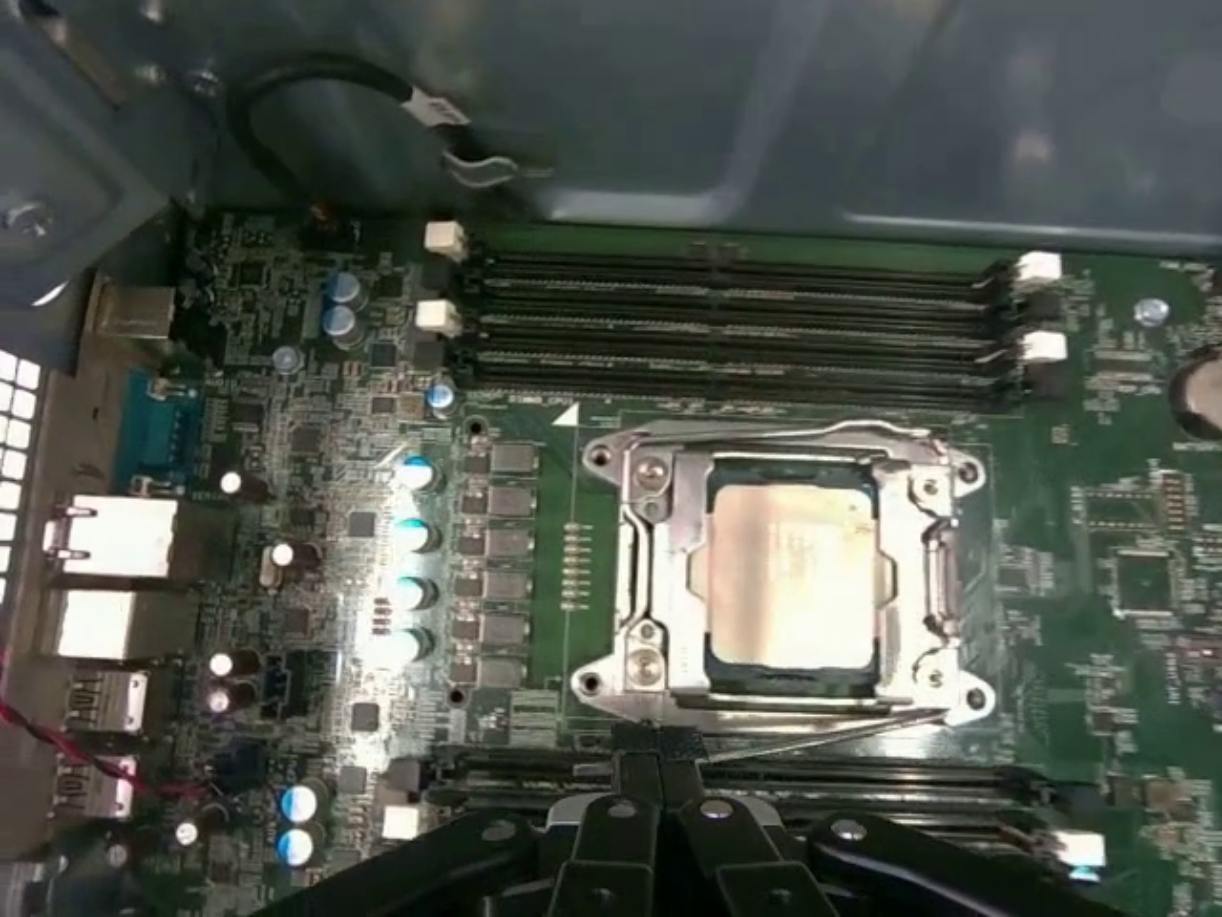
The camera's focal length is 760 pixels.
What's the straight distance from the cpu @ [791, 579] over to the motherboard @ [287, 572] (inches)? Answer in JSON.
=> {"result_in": 4.9}
